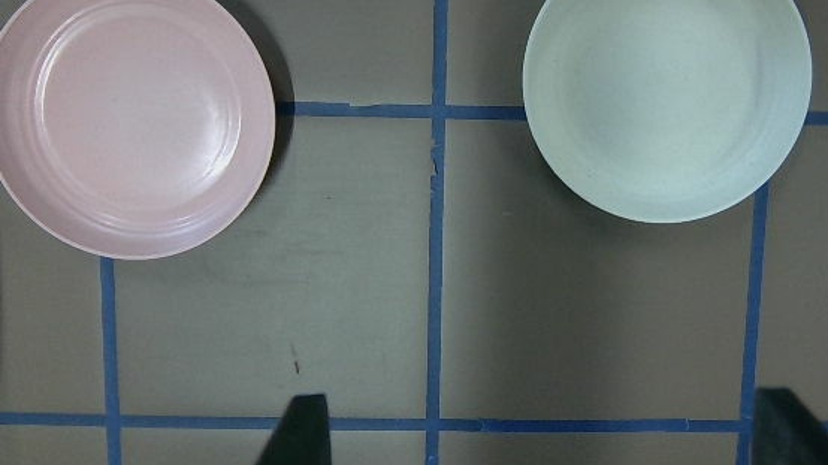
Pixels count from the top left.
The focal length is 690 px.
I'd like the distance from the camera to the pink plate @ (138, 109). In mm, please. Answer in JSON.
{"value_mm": 496}

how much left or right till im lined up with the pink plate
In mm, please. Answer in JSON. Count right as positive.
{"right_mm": -261}

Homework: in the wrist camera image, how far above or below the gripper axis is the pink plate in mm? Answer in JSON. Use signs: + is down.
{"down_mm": -54}

